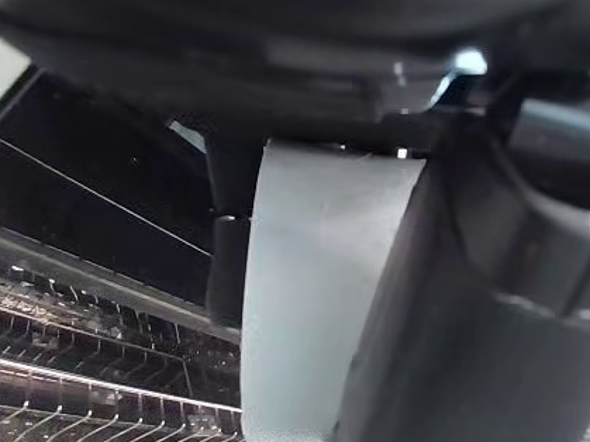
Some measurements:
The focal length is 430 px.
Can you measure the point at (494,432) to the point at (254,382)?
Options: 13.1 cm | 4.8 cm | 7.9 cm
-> 4.8 cm
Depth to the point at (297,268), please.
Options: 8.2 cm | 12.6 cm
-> 8.2 cm
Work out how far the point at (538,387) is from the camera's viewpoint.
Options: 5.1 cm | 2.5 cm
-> 5.1 cm
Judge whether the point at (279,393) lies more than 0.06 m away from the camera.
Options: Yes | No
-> Yes
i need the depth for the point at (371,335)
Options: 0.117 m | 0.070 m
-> 0.070 m
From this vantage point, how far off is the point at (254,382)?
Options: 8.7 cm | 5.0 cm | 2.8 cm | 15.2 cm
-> 8.7 cm
